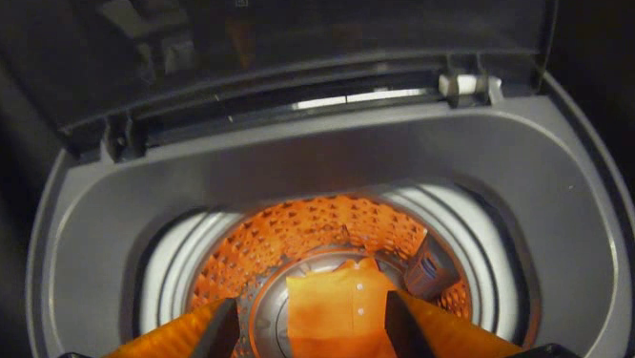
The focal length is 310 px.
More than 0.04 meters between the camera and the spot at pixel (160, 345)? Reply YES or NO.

YES.

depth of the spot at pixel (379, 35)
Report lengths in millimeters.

About 132 millimeters from the camera.

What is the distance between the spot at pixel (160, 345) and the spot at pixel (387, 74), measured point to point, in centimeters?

They're about 17.0 centimeters apart.

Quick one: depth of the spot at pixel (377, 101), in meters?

The camera is 0.145 meters from the spot at pixel (377, 101).

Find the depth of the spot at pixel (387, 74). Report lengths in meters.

Maybe 0.146 meters.

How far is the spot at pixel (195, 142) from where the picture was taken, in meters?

The depth is 0.141 meters.

